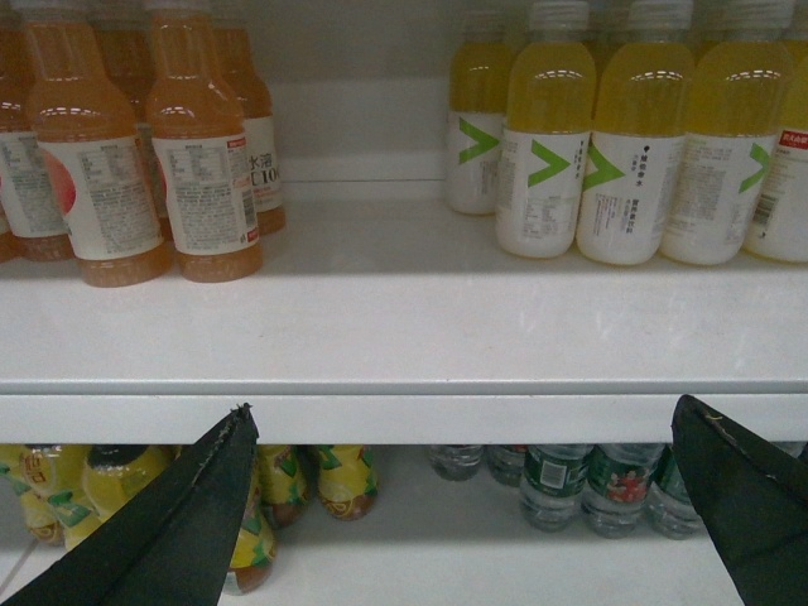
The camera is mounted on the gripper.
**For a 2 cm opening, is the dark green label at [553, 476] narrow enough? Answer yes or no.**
No

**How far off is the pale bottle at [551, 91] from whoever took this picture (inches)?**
14.3

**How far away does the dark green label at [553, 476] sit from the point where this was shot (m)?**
0.495

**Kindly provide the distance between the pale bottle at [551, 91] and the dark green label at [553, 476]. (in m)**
0.347

